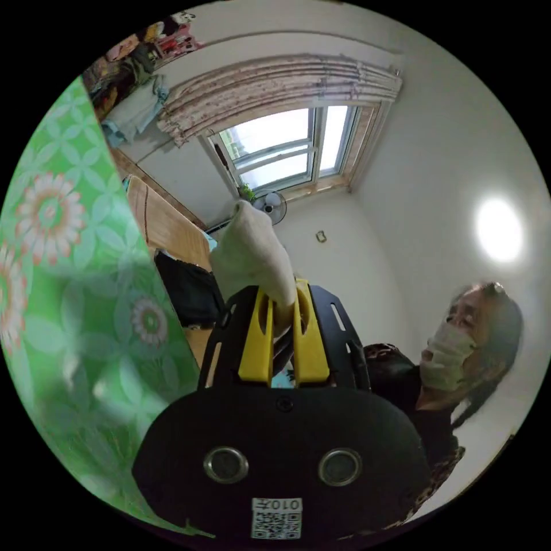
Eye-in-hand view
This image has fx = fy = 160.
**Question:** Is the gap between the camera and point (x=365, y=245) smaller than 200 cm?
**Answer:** No

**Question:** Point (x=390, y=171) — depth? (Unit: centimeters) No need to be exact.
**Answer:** 206

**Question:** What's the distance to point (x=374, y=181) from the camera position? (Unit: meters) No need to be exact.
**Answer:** 2.56

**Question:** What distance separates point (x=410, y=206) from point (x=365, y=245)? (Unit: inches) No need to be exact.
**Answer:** 53

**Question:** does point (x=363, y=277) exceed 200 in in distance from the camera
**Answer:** No

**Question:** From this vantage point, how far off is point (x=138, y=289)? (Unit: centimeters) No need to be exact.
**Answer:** 27

